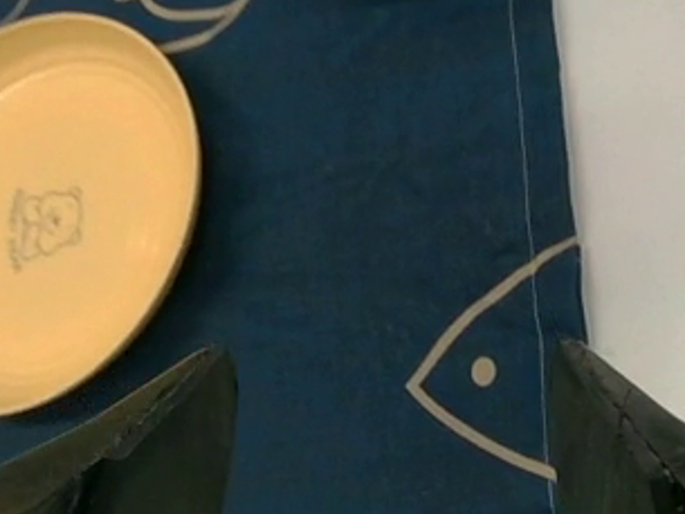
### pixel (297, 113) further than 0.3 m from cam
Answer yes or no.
yes

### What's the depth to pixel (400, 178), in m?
0.380

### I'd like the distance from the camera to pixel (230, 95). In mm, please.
426

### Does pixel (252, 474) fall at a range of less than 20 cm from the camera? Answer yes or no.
no

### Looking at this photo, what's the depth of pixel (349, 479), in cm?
35.3

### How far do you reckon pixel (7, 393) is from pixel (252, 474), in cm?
12.5

